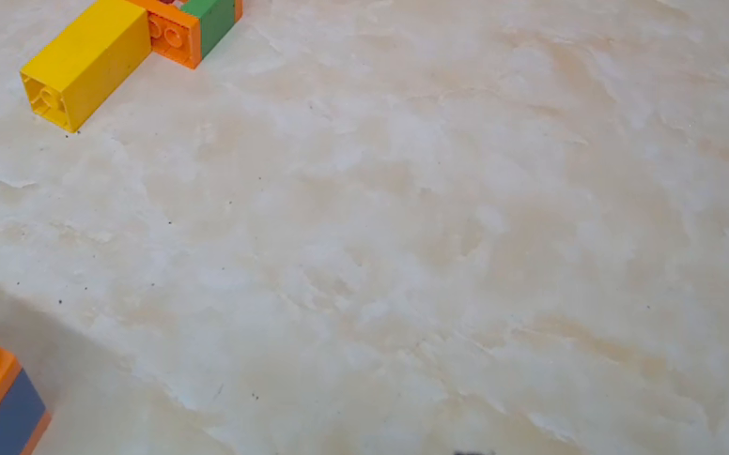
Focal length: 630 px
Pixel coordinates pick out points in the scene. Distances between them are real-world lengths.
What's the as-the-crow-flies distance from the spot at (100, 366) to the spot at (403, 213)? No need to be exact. 0.17 m
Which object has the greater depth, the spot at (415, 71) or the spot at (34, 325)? the spot at (415, 71)
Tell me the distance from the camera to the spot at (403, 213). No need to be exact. 0.34 m
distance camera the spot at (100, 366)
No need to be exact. 0.27 m
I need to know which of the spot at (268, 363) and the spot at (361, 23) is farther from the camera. the spot at (361, 23)
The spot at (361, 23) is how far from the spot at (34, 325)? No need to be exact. 0.27 m
